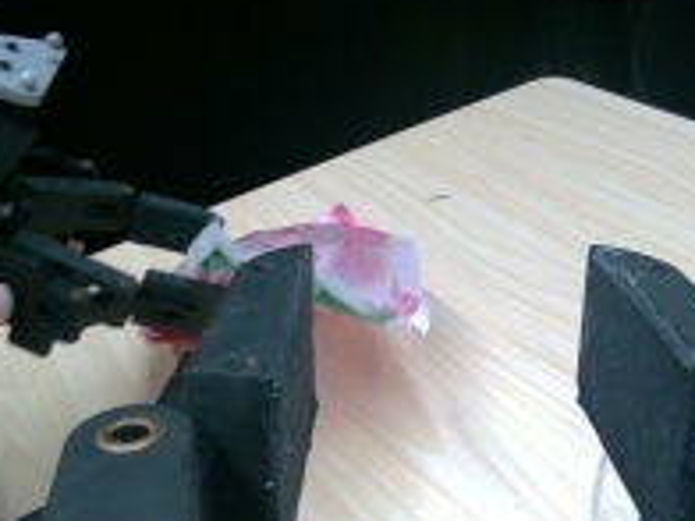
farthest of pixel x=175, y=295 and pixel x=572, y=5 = pixel x=572, y=5
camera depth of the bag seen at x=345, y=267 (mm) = 345
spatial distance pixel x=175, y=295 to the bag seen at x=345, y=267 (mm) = 77
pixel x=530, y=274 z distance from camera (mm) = 459
